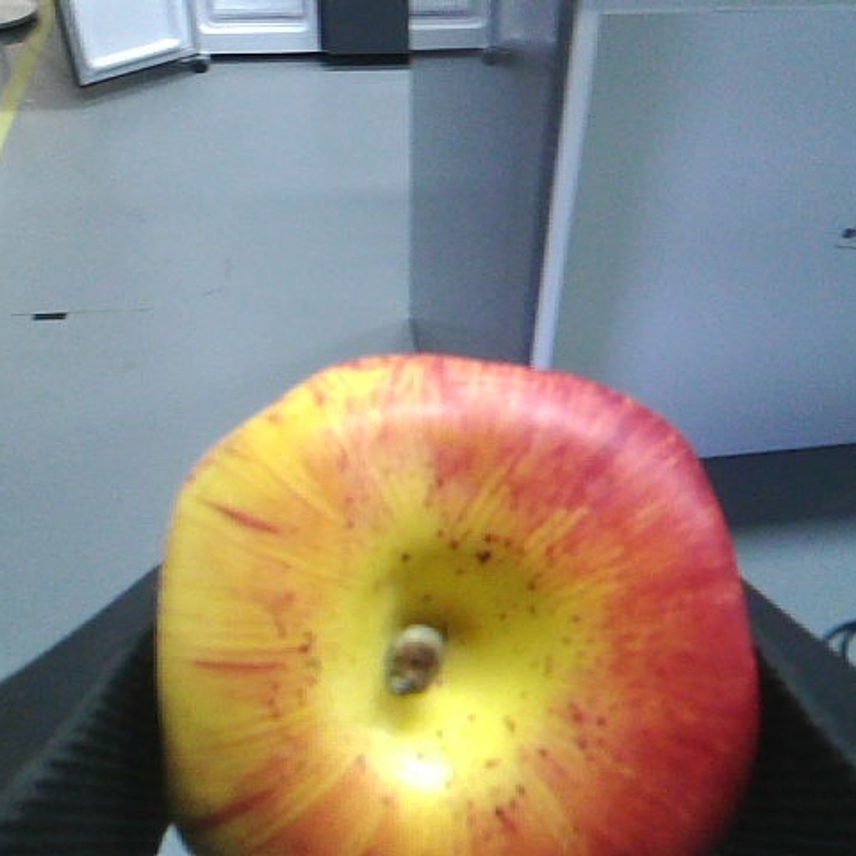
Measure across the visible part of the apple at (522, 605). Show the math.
Actual span ≈ 6.2 cm
Edge pixels: (159, 605), (744, 605)
Span in pixels = 744 - 159 = 585 px
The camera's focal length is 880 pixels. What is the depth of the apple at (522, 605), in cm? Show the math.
Distance = focal length · actual span / span in pixels = 880 · 6.2 / 585 = 9.3 cm
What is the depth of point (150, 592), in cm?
10.2
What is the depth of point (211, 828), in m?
0.087
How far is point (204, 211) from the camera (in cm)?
211.4
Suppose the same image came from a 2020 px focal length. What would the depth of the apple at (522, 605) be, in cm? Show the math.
Distance = focal length · actual span / span in pixels = 2020 · 6.2 / 585 = 21.4 cm
